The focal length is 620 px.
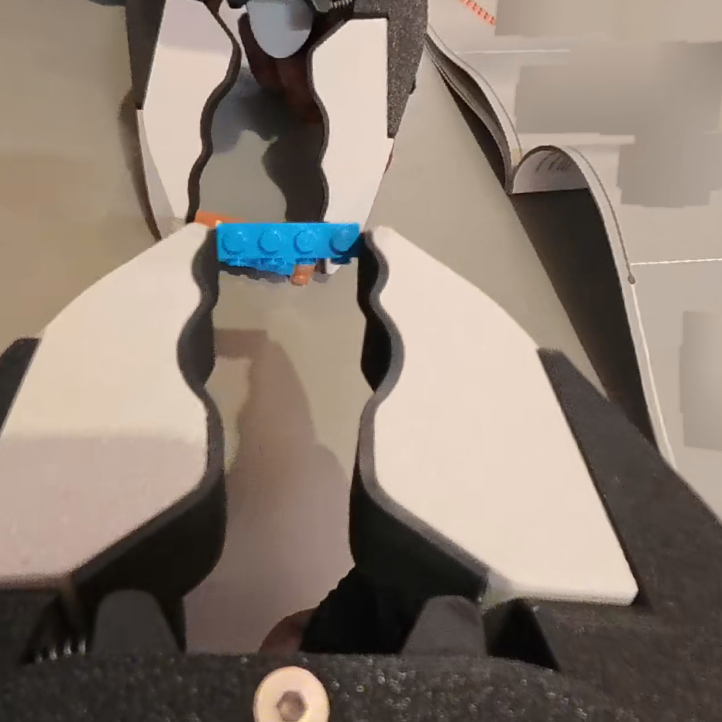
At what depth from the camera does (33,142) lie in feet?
0.779

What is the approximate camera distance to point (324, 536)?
204 millimetres

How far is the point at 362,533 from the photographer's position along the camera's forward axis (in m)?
0.082

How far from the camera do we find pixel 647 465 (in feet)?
0.276

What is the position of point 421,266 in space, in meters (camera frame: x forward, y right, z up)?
(0.114, 0.010, 0.018)

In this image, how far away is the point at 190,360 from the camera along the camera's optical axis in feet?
0.311

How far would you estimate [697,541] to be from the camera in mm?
76

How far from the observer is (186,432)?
0.079 m

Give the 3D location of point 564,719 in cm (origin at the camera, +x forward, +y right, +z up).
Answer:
(5.7, 1.5, -2.8)

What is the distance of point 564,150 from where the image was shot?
260 millimetres

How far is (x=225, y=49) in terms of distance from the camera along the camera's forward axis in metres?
0.197
